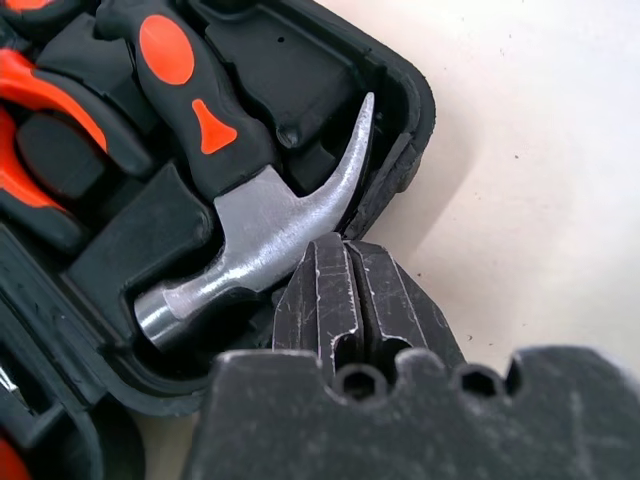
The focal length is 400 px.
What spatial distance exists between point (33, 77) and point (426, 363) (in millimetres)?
174

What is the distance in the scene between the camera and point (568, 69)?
148 millimetres

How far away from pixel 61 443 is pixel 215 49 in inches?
5.62

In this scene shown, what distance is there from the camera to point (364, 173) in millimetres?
116

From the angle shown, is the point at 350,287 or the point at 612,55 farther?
the point at 612,55

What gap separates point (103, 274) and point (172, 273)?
23 millimetres

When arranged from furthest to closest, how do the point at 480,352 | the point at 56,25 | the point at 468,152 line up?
the point at 56,25 > the point at 468,152 > the point at 480,352

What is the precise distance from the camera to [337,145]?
14.2 cm

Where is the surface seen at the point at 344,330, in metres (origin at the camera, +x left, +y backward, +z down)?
(-0.004, -0.063, 0.015)

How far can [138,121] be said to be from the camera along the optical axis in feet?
0.482

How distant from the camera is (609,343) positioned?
0.382 ft

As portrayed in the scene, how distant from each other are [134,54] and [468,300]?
155mm

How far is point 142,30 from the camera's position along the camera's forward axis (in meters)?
0.153

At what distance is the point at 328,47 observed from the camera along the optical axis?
141mm

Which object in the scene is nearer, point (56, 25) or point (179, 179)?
point (179, 179)

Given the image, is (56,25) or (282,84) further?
(56,25)

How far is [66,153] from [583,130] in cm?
18.4

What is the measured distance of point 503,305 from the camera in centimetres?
12.4

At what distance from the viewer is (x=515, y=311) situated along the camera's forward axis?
12.3 cm

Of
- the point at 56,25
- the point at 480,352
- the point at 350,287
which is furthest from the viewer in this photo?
the point at 56,25

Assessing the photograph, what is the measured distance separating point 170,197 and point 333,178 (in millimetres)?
57

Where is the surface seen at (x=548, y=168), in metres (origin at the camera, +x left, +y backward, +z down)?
(-0.080, -0.136, -0.024)

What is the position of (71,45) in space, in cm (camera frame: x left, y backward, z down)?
(10.1, -16.2, -7.9)
